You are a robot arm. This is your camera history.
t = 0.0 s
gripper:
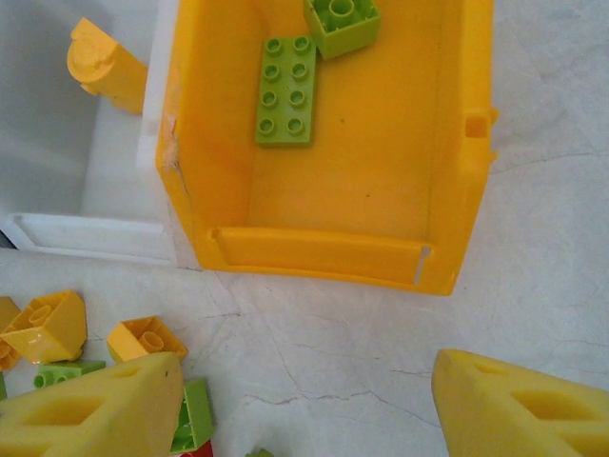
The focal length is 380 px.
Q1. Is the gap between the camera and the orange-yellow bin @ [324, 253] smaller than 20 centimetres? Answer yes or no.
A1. yes

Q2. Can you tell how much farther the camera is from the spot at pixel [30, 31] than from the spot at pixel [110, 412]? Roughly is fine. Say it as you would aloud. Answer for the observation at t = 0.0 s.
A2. fourteen centimetres

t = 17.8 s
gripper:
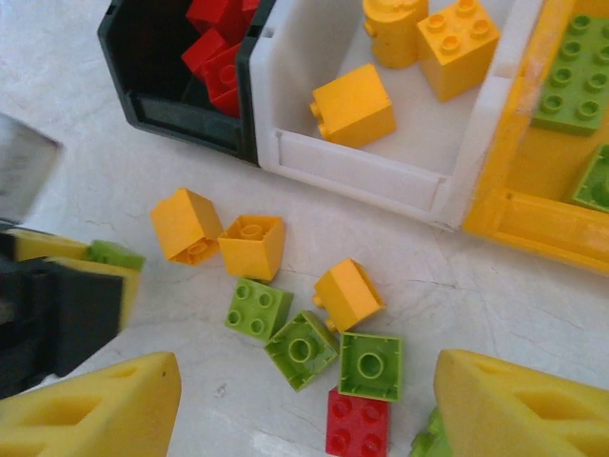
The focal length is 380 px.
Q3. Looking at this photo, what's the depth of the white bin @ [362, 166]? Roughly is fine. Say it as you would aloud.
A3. twenty centimetres

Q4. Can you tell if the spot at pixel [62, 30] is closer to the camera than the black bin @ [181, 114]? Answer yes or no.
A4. no

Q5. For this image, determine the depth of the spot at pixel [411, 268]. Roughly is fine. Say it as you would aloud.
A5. twenty-two centimetres

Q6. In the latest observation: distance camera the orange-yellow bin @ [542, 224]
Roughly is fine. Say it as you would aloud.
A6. sixteen centimetres

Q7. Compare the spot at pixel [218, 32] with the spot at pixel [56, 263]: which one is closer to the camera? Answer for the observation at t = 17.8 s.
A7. the spot at pixel [56, 263]

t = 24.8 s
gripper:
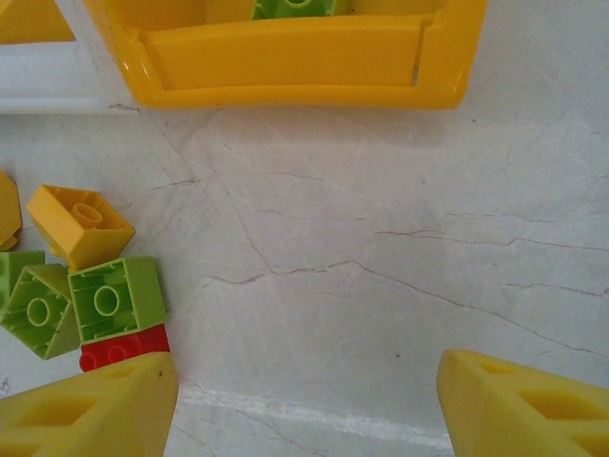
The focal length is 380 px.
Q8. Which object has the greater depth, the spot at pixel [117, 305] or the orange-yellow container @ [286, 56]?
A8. the spot at pixel [117, 305]

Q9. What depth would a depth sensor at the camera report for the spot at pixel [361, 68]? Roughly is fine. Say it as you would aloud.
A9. twelve centimetres

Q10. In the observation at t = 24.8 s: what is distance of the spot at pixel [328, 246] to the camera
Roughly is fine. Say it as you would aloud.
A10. sixteen centimetres

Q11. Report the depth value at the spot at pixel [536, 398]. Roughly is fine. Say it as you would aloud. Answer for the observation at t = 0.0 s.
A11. seven centimetres

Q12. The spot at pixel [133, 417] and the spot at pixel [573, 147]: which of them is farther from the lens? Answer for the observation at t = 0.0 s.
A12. the spot at pixel [573, 147]

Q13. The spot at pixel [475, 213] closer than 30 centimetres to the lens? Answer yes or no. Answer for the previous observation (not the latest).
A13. yes

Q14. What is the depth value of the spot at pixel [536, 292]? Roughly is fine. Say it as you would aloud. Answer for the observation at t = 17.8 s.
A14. nineteen centimetres

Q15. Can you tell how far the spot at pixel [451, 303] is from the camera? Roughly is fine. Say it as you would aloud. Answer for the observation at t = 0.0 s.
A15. nineteen centimetres

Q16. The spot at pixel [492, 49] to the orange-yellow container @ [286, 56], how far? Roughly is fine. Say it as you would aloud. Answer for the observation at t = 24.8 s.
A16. eight centimetres

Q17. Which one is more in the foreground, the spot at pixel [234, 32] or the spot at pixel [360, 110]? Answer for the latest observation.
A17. the spot at pixel [234, 32]

